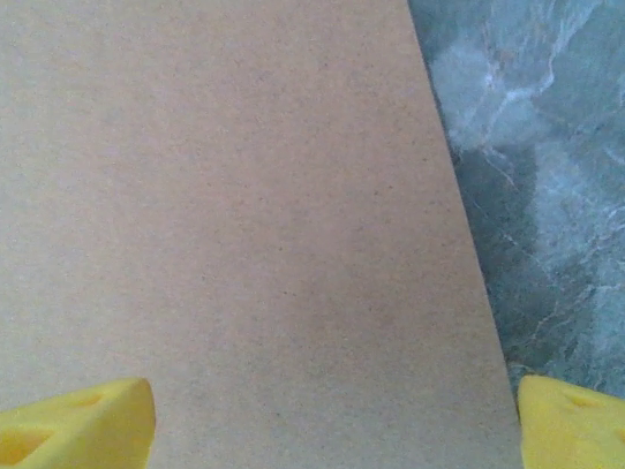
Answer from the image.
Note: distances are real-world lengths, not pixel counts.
The vector from point (437, 284) to point (260, 443) has a length of 7.7 cm.
Subtracting the depth of point (600, 184) from that of point (153, 216) gives 4.3 cm.
Measured from the camera, point (144, 371) is 15.8 cm away.
